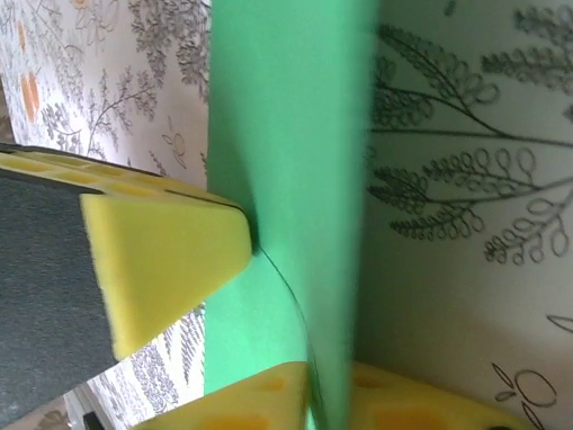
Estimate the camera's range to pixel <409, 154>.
2.8 in

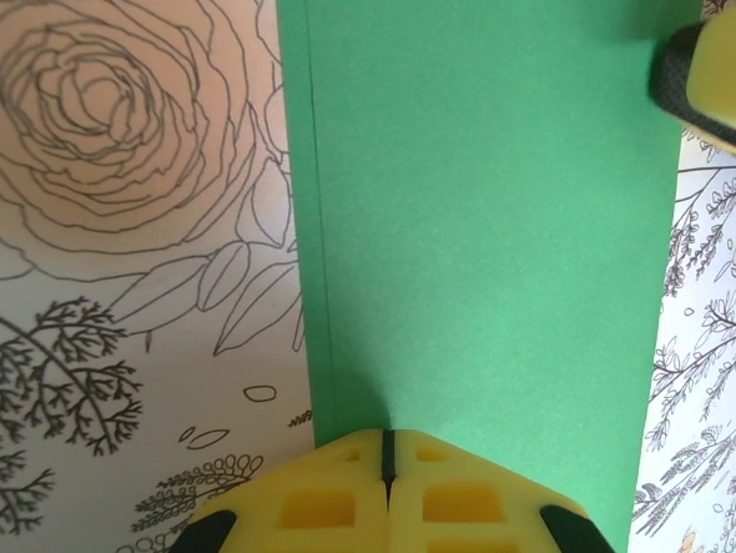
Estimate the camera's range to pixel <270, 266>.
2.8 in

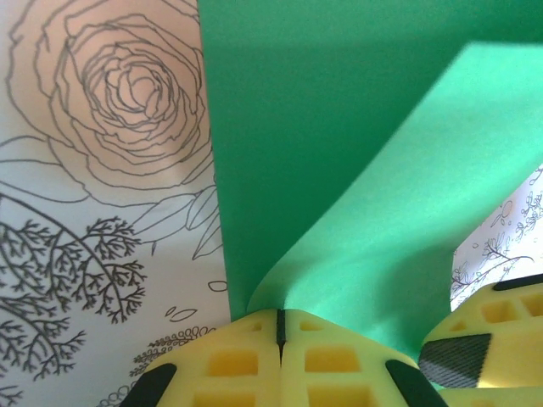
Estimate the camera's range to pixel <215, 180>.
2.8 in

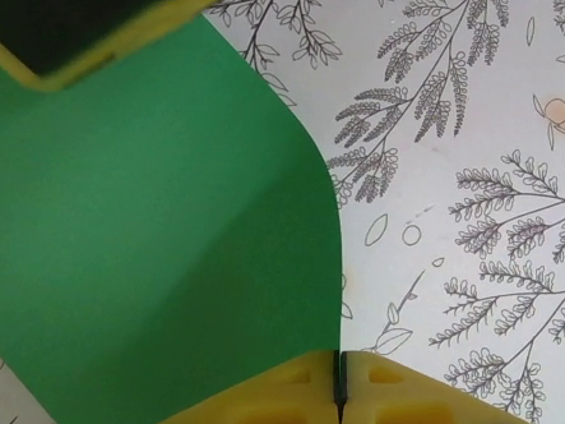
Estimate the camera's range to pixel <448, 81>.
6.2 in

